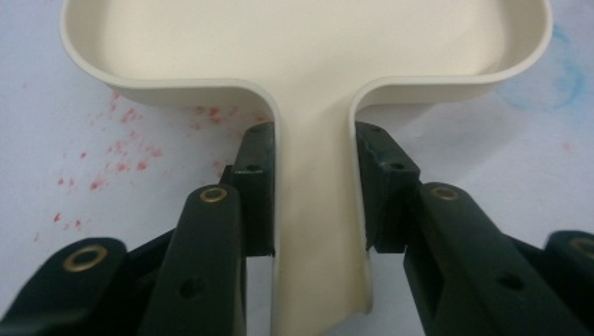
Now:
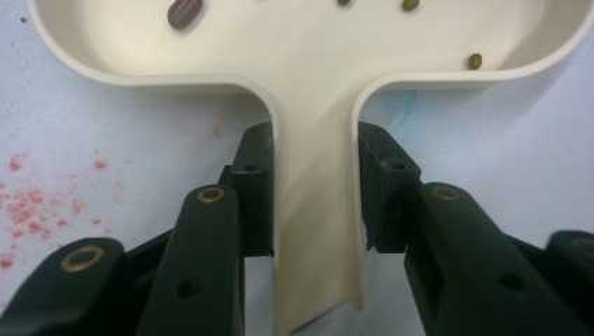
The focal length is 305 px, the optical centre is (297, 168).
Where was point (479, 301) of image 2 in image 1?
on the gripper
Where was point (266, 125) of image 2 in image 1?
on the gripper
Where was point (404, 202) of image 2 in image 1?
on the gripper
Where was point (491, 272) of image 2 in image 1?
on the gripper
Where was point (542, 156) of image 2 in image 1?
out of view
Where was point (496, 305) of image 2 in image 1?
on the gripper
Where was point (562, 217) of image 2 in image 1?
out of view
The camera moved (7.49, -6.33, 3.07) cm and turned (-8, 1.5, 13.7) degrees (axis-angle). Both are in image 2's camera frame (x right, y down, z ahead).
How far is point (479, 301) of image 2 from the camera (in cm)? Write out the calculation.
Match in image 1: it moves with the camera, so can't triangulate
Depth ≈ 4.5 cm
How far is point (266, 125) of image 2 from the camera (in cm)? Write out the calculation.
Match in image 1: it moves with the camera, so can't triangulate
Depth ≈ 9.5 cm
